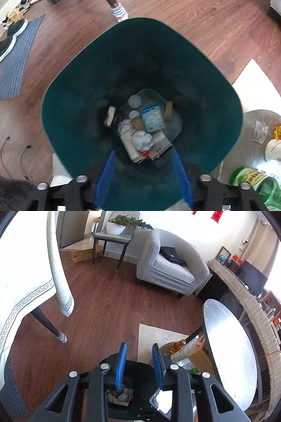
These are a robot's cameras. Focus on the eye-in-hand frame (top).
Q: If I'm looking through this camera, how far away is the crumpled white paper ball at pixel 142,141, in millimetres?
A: 340
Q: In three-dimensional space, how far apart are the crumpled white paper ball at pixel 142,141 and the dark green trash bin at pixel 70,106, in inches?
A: 7.4
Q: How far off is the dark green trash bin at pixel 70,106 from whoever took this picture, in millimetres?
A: 228
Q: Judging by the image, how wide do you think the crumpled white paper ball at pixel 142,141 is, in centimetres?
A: 4.8
